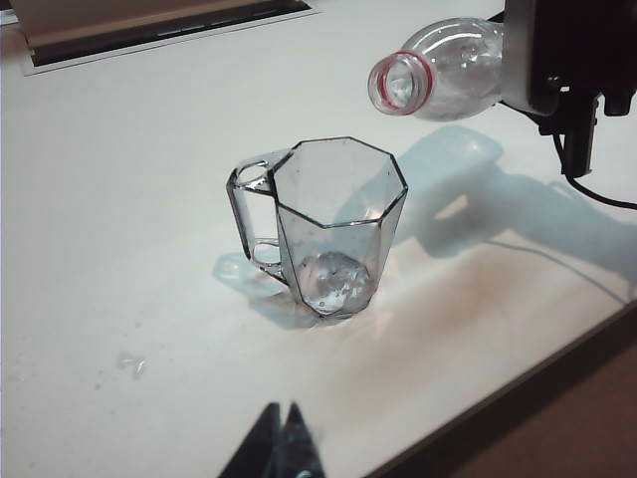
Determine the distance from the spot at pixel (40, 171) to the mug @ (332, 225). Answer: 12.4 inches
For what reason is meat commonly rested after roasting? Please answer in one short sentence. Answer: Resting helps the meat retain its juices when it is carved.
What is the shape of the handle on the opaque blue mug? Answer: The mug is transparent, not opaque blue.
Pick the nearer of the spot at pixel (89, 206) and the mug @ (332, 225). Answer: the mug @ (332, 225)
closest to cam between the spot at pixel (615, 401) and the spot at pixel (595, 198)? Answer: the spot at pixel (615, 401)
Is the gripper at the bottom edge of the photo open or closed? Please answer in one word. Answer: Closed
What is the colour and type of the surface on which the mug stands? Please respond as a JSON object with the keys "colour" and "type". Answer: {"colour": "white", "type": "table"}
